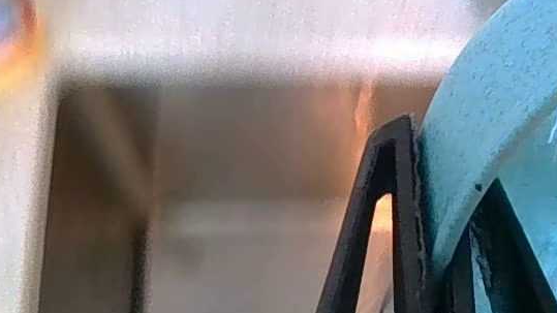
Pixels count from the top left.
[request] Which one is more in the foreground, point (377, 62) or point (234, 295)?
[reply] point (377, 62)
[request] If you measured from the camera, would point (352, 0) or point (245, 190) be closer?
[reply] point (352, 0)
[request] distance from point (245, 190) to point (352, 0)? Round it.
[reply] 16 cm
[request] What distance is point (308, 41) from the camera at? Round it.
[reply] 39 cm
